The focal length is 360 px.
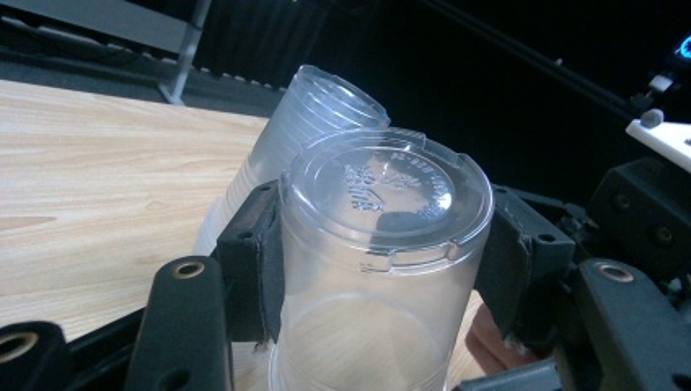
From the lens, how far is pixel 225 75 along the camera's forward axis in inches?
93.65

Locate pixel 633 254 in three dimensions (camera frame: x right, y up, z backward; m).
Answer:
(0.117, -0.024, -0.143)

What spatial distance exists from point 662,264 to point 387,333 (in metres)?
0.122

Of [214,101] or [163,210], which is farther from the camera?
[214,101]

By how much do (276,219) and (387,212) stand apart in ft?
0.087

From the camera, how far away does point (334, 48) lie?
1505 mm

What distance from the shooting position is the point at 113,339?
0.064 metres

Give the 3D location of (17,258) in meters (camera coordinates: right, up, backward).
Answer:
(-0.201, -0.038, -0.215)

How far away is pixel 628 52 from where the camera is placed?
1.053 m

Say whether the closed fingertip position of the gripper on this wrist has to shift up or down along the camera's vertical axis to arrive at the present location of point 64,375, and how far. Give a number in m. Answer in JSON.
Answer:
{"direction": "down", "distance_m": 0.021}

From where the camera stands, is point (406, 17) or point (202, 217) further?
point (406, 17)

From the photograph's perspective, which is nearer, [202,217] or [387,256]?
[387,256]

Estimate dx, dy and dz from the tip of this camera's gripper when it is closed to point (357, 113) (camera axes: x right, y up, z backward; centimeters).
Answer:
(-0.4, 4.3, -3.9)

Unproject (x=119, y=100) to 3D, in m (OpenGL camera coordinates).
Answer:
(-0.265, 0.113, -0.413)

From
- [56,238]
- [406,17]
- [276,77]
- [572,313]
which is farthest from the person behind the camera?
[276,77]

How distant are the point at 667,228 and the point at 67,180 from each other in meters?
0.373

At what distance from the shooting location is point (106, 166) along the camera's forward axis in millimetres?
315

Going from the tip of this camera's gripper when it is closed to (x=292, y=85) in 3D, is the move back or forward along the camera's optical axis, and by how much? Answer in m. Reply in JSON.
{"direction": "forward", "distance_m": 0.047}

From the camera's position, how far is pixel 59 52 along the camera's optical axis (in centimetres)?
156.3

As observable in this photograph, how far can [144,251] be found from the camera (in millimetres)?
265

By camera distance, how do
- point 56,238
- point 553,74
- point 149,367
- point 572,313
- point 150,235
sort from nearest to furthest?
point 149,367
point 572,313
point 56,238
point 150,235
point 553,74

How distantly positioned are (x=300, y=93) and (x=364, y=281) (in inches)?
4.11

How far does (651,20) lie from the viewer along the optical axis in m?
1.024

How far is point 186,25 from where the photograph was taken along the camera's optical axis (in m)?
1.555

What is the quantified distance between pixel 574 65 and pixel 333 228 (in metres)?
1.348

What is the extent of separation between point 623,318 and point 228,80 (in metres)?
2.637

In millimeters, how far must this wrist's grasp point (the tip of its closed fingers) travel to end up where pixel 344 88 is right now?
85
